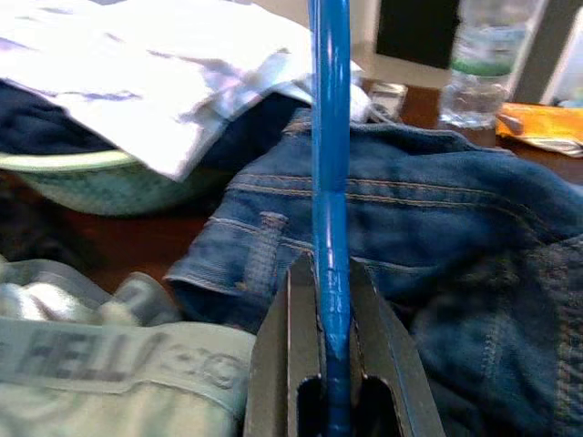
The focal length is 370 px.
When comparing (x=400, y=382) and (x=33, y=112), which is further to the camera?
(x=33, y=112)

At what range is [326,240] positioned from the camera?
3.32 inches

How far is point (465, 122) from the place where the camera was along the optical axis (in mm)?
481

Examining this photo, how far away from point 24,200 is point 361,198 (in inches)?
13.99

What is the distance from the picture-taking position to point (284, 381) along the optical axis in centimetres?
6.6

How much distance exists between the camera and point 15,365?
176 millimetres

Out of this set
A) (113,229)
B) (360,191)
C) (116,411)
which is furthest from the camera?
(113,229)

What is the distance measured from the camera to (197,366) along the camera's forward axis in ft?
0.451

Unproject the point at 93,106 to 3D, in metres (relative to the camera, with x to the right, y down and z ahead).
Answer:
(-0.146, -0.078, 0.268)

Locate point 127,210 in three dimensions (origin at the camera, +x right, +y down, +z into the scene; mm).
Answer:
(-148, -2, 331)

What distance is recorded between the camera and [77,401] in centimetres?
15.4

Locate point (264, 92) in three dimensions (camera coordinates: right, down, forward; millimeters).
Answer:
(-20, -91, 275)

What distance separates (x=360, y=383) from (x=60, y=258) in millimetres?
311

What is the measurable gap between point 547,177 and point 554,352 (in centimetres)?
7.4

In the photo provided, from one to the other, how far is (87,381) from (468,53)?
48.3 centimetres

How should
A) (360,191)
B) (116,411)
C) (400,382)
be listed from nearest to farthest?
(400,382), (116,411), (360,191)

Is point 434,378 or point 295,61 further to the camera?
point 295,61

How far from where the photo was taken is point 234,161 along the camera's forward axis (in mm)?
297

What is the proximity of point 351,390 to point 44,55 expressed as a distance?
1.055ft

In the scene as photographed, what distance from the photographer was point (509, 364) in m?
0.166

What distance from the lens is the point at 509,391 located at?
16.4cm

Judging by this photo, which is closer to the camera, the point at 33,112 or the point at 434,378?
the point at 434,378

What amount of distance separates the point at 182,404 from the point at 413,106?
20.28 inches
